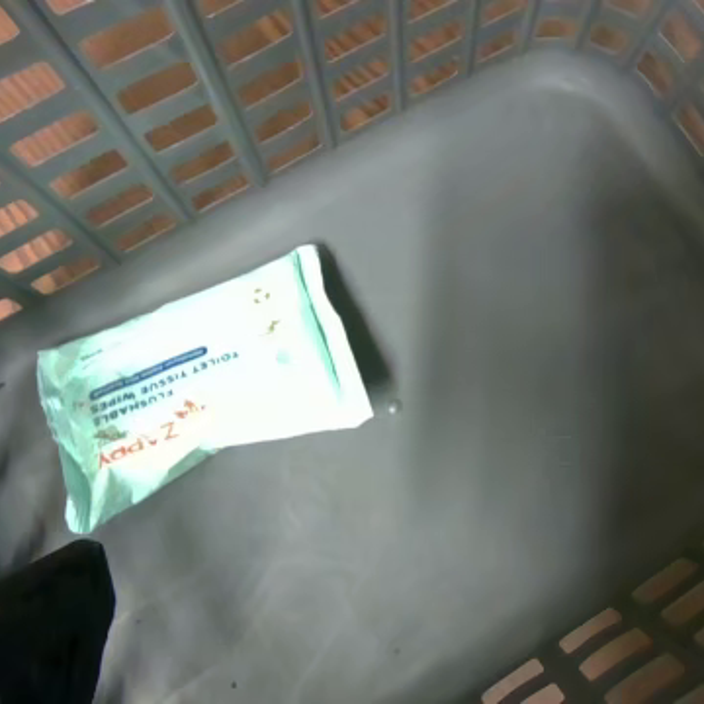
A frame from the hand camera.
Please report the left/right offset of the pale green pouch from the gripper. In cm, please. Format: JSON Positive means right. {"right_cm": -7.4}
